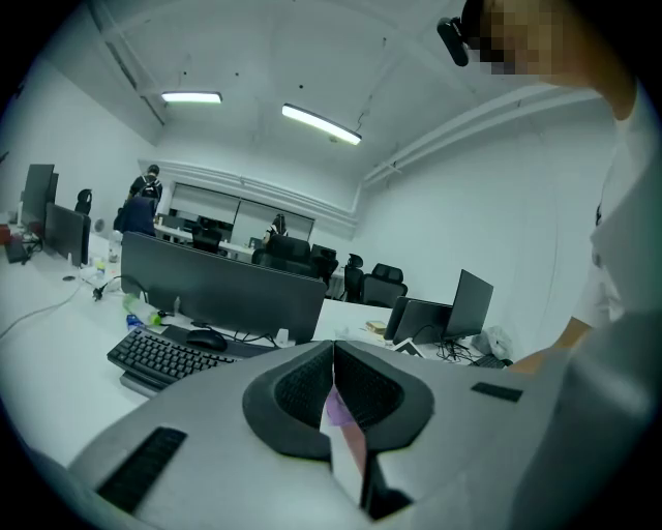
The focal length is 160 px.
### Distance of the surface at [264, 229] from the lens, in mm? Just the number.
3380

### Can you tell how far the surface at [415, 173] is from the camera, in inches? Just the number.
86.2

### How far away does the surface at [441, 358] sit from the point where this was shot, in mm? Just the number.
635

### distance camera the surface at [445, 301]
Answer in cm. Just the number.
140.8

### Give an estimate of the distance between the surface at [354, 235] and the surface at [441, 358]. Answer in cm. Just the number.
338.3

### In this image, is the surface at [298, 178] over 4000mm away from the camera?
no

